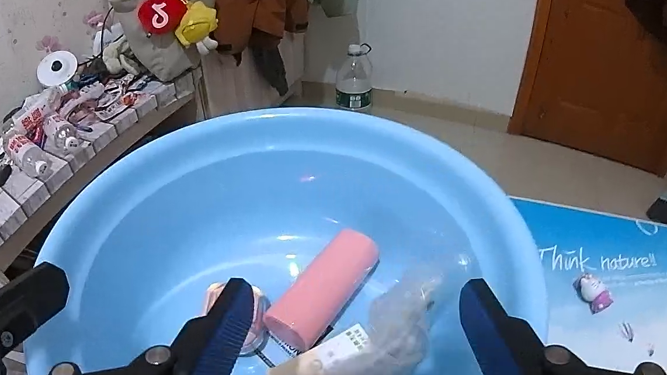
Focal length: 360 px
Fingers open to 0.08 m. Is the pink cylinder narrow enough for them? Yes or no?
yes
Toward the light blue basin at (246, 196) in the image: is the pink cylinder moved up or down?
up
